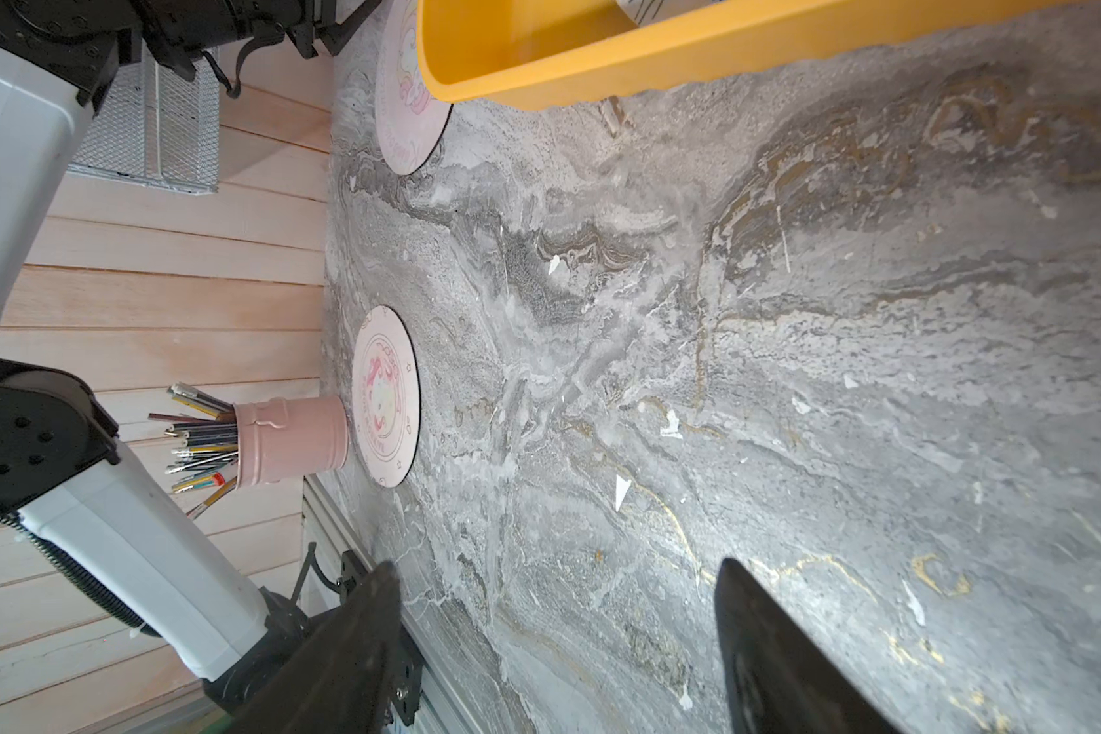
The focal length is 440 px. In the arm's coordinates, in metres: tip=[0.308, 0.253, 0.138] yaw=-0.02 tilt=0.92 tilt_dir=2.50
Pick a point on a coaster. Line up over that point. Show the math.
Coaster: pixel (383, 375)
Going straight down, the gripper lands at: (790, 473)
Error right in the image: about -0.419 m
Error up in the image: about 0.016 m
Image right, in the arm's axes = (cos(yaw), sin(yaw)) = (cos(-0.02), sin(-0.02)) = (1.000, -0.020)
Image up, in the arm's axes = (-sin(yaw), cos(yaw)) = (0.020, 1.000)
Move = error right * image right + error up * image up = -0.419 * (1.000, -0.020) + 0.016 * (0.020, 1.000) = (-0.419, 0.024) m
New position = tip + move = (0.308, 0.253) + (-0.419, 0.024) = (-0.111, 0.277) m
Distance to move = sqrt((-0.419)^2 + 0.024^2) = 0.420 m
Lined up already (within 0.02 m)? 0.420 >= 0.02, so no
